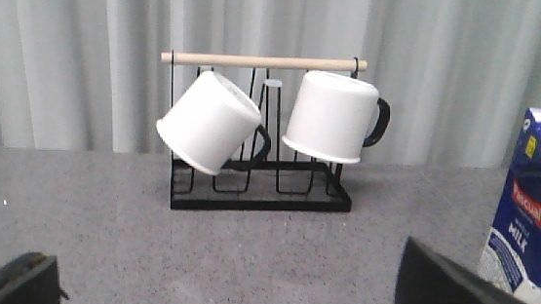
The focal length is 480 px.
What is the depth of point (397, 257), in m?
0.514
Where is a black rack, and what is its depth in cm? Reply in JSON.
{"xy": [312, 188], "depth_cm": 65.3}
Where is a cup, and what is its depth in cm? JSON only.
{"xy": [336, 105], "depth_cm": 50.9}
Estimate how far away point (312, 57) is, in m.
0.696
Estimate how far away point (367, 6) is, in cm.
64.7
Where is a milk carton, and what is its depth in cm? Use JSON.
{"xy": [512, 252], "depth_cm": 33.1}
